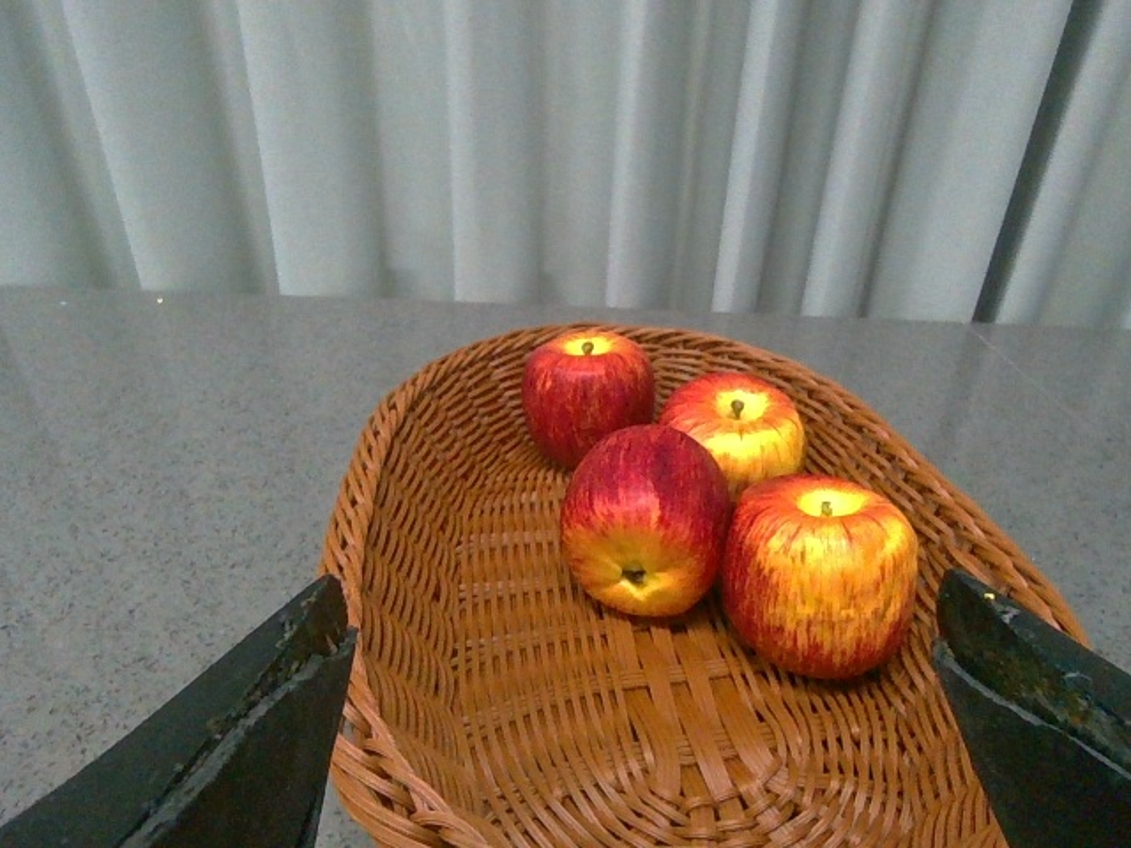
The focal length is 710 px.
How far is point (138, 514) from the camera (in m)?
0.363
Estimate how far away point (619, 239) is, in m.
0.631
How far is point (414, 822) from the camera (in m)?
0.157
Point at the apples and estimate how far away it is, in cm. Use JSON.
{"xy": [645, 518], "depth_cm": 25.7}
